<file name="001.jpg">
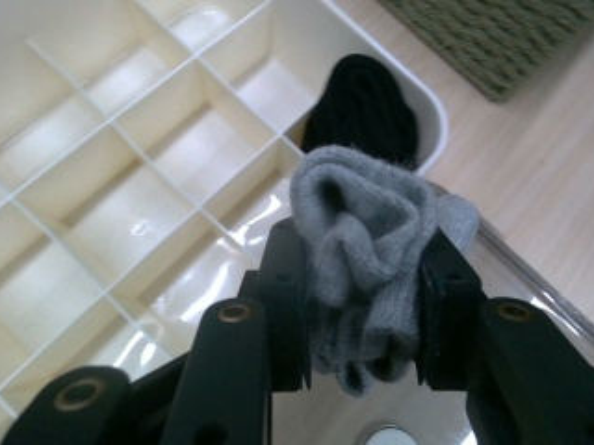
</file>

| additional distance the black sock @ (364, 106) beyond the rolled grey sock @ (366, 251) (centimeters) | 10.1 |
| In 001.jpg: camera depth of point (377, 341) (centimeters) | 8.4 |
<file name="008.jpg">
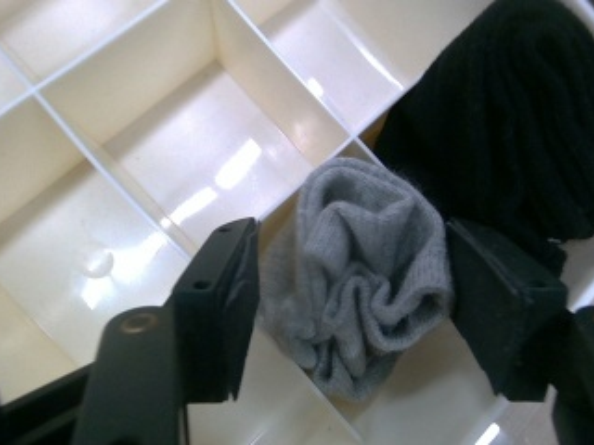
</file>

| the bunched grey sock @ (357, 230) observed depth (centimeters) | 8.6 |
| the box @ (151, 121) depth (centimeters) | 15.6 |
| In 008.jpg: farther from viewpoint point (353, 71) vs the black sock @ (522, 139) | point (353, 71) |
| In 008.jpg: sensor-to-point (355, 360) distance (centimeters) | 10.7 |
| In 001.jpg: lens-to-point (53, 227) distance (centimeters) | 20.4 |
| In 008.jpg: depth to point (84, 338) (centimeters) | 14.4 |
